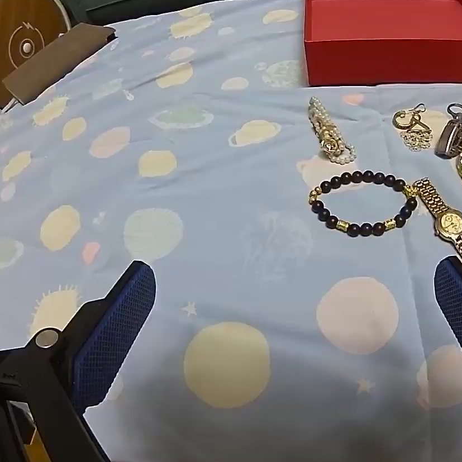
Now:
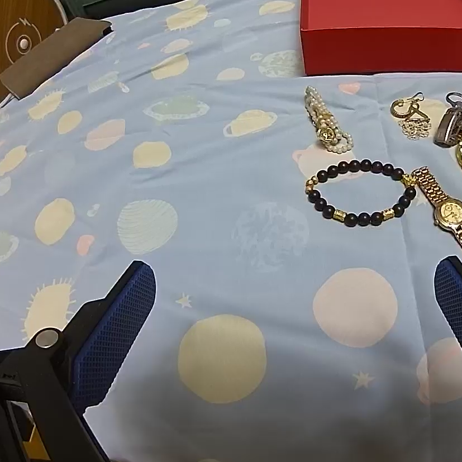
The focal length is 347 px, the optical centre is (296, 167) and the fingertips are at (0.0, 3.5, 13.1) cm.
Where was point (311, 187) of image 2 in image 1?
[314, 197]
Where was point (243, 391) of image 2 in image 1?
[248, 397]
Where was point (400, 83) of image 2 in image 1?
[402, 94]
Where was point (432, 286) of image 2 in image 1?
[432, 291]
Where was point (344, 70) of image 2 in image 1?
[348, 81]
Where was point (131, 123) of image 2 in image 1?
[135, 131]
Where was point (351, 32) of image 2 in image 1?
[355, 44]
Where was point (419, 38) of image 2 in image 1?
[421, 50]
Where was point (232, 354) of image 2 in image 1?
[237, 360]
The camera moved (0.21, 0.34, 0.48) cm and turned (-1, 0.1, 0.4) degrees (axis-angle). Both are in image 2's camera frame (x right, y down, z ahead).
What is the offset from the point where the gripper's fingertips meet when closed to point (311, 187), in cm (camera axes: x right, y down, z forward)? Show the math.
In image 1: (314, 197)
Lens distortion: small
Without the rotation = (314, 197) rotated by (1, -0.1, -0.4) degrees = (314, 191)
Parallax in y = 191 − 187 = 4 px, too small to triangulate
Depth by eye ≈ 23.5 cm
Right of the camera = (x − centre x) × depth / focal length = (311 − 296) × 23.5 / 347 = 1.0 cm
Down from the camera = (y − centre y) × depth / focal length = (187 − 167) × 23.5 / 347 = 1.4 cm
Offset = (right, down, depth) − fingertips = (1.0, 1.4, 23.5) − (0.0, 3.5, 13.1) = (1.0, -2.1, 10.4) cm
Would the fingertips close on that exact spot? no
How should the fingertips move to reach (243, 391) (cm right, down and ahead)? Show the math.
In image 1: (248, 397)
Lens distortion: too large to triangulate
Depth by eye ≈ 15.3 cm
Right of the camera ≈ -2.8 cm
Down from the camera ≈ 11.7 cm
Offset = (right, down, depth) − fingertips = (-2.8, 11.7, 15.3) − (0.0, 3.5, 13.1) = (-2.8, 8.2, 2.2) cm
Would the fingertips close on that exact spot? no
